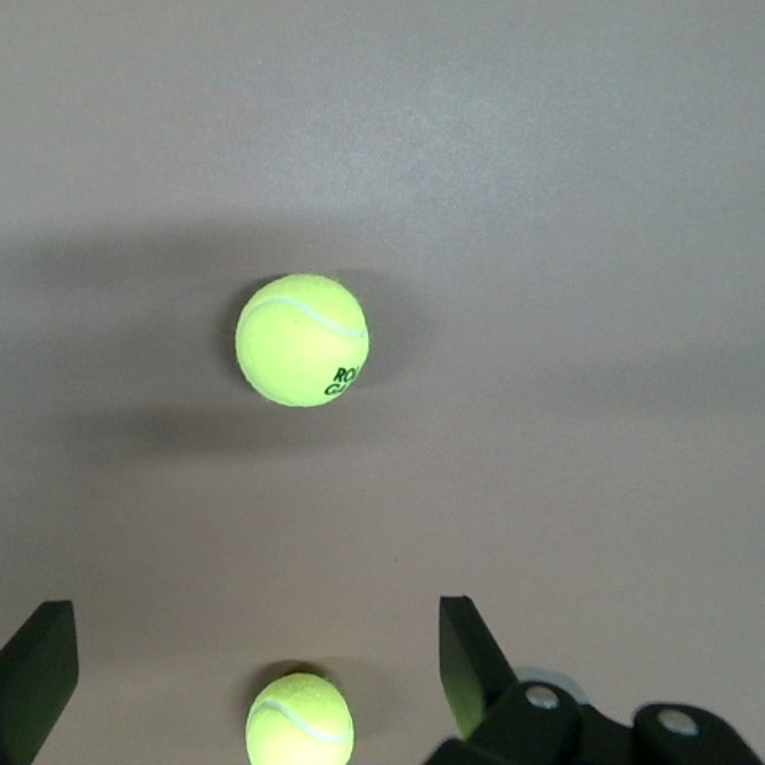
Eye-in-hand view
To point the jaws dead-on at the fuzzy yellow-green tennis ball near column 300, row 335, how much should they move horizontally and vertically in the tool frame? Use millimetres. The sideways and vertical offset from the gripper's axis to the fuzzy yellow-green tennis ball near column 300, row 335 is 13 mm right and 68 mm up.
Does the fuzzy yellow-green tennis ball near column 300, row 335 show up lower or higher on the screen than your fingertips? The fuzzy yellow-green tennis ball near column 300, row 335 is higher in the frame.
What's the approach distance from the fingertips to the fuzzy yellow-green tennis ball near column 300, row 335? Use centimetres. The fingertips would come level with the fuzzy yellow-green tennis ball near column 300, row 335 after a forward move of 14.1 cm.
